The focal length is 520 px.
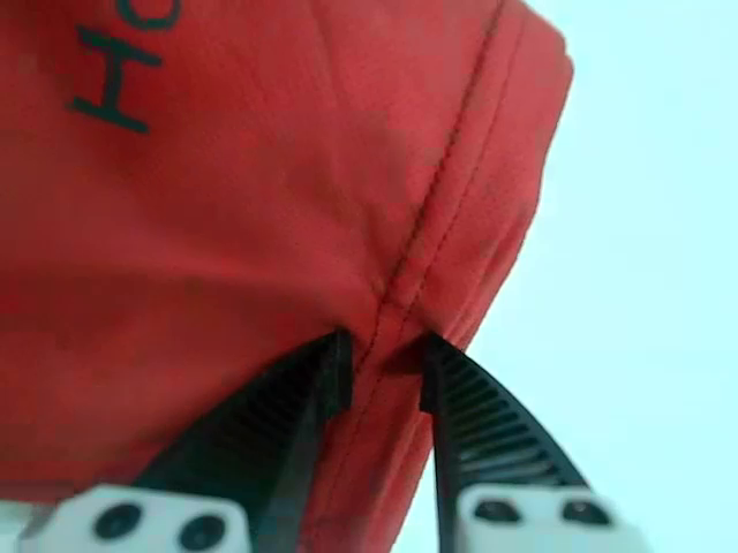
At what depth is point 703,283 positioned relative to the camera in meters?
0.201

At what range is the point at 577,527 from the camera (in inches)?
2.85

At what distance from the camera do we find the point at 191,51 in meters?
0.114

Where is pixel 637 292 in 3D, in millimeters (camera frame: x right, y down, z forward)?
(95, 6, 193)

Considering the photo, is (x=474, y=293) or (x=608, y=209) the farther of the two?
(x=608, y=209)

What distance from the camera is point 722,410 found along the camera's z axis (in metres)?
0.209

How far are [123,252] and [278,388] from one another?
48 mm

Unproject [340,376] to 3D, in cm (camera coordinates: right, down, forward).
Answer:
(-1.0, 2.4, 12.7)

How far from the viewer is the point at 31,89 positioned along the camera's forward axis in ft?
0.365

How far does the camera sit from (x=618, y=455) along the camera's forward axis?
19.7cm

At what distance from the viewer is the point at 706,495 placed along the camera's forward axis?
8.29 inches

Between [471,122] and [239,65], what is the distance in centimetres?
5.8

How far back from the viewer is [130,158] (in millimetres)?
118

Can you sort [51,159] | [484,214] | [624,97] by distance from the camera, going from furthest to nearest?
[624,97] → [484,214] → [51,159]

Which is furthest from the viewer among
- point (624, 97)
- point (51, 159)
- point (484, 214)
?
point (624, 97)

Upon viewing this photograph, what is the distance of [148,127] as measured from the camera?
11.7 centimetres

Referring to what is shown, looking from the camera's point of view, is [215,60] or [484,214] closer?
[215,60]

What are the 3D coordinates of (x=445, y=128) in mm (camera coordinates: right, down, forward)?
(17, -38, 133)

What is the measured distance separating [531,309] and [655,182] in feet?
0.220

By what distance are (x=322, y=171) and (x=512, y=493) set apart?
3.33 inches

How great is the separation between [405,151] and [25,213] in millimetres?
87

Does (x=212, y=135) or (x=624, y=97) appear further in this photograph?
(x=624, y=97)

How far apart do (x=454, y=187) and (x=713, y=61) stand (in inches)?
5.22
